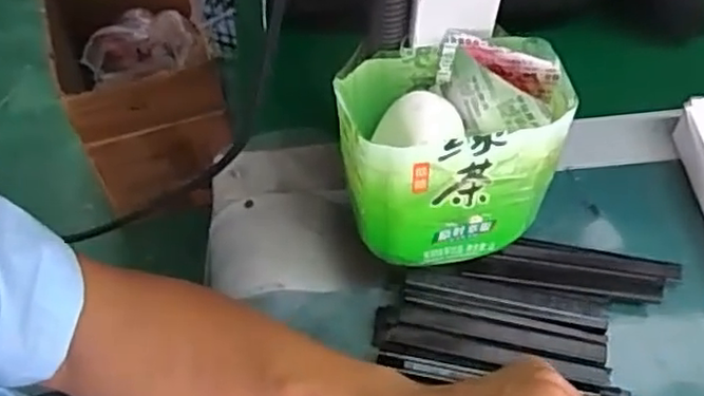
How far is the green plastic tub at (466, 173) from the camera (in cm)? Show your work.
Endpoints: (336, 110), (577, 110)
True size ≈ 12.4 cm
Apparent size = 577 - 336 = 241 px
Focal length ≈ 690 px
Distance = focal length × true size / apparent size = 690 × 12.4 / 241 = 35.5 cm
